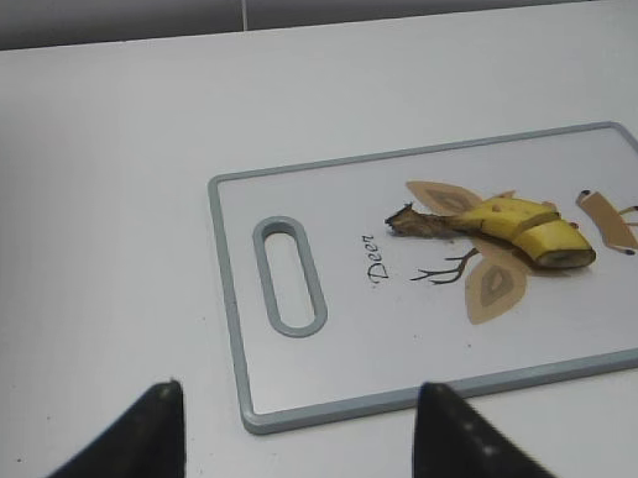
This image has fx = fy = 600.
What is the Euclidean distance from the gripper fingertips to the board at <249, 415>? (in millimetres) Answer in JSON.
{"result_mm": 250}
